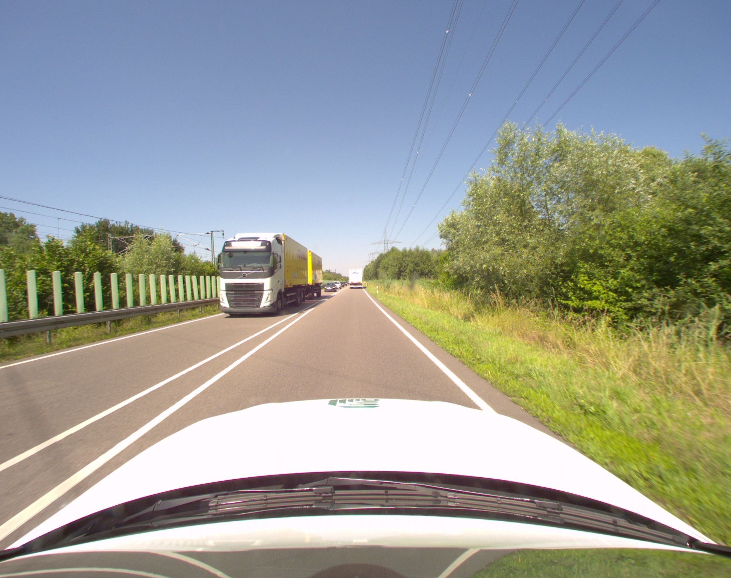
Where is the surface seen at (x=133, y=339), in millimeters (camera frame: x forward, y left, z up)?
(8606, 6602, -1415)

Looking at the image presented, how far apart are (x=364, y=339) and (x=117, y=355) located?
5.62 meters

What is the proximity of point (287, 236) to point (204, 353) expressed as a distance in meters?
11.0

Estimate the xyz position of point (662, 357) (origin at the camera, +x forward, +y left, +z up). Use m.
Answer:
(4.74, -4.19, -0.95)

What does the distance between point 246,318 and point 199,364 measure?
316 inches

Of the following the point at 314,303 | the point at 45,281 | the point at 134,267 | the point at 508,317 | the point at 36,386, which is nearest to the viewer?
the point at 36,386

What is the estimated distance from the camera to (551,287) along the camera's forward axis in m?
10.0

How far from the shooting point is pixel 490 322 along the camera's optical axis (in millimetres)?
9329

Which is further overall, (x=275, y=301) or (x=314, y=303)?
(x=314, y=303)

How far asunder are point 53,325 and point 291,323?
660cm

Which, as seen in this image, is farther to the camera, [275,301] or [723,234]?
[275,301]

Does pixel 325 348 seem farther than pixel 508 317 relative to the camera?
No

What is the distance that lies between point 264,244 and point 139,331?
6.34 m

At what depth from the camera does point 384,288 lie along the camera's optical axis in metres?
39.6

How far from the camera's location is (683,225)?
598cm

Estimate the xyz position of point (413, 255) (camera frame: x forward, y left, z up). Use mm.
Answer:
(45549, -6794, 4811)

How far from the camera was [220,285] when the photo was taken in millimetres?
18191

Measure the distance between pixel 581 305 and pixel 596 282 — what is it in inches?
27.2

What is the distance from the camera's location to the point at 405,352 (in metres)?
6.62

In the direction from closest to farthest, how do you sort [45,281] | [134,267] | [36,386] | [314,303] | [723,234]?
[36,386]
[723,234]
[45,281]
[134,267]
[314,303]

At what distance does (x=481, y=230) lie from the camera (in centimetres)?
1377

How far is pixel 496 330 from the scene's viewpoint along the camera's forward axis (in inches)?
336

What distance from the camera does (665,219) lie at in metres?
7.75
